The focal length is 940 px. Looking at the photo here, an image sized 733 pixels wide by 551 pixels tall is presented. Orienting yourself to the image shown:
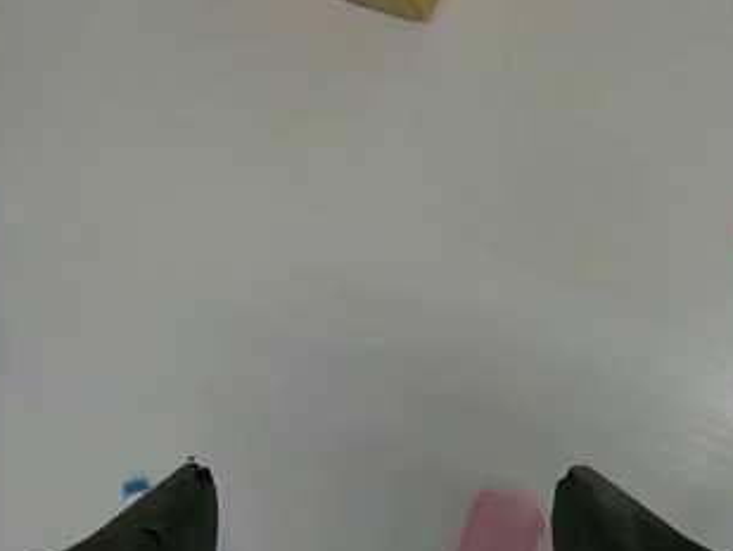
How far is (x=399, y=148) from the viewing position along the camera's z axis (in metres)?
0.395

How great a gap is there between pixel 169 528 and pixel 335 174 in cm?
29.8

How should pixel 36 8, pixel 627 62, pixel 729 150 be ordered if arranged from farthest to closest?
pixel 36 8
pixel 627 62
pixel 729 150

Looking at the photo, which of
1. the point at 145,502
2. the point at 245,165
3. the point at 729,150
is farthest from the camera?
the point at 245,165

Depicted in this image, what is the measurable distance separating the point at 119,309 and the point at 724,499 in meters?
0.273

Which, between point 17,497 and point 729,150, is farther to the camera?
point 17,497

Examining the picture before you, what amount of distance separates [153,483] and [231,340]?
0.237 ft

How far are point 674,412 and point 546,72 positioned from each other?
14.3 centimetres

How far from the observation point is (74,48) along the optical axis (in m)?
0.475

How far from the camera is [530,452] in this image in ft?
1.141

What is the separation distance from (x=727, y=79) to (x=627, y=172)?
0.049m

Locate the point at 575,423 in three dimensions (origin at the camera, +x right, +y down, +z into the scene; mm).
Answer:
(78, 55, 343)

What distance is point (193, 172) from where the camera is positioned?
1.420 feet

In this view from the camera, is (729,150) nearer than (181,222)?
Yes

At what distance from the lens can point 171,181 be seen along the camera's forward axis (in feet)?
1.432

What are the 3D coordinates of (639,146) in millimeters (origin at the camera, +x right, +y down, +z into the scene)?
(104, -49, 356)

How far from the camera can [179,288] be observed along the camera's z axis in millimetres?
423

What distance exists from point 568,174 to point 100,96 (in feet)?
0.765

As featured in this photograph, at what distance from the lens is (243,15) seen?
43.9 cm

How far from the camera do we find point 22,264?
1.513ft

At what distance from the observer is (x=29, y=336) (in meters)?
0.451

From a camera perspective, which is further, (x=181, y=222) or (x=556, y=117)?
(x=181, y=222)

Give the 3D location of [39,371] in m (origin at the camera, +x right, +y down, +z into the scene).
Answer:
(-0.155, 0.046, 0.445)
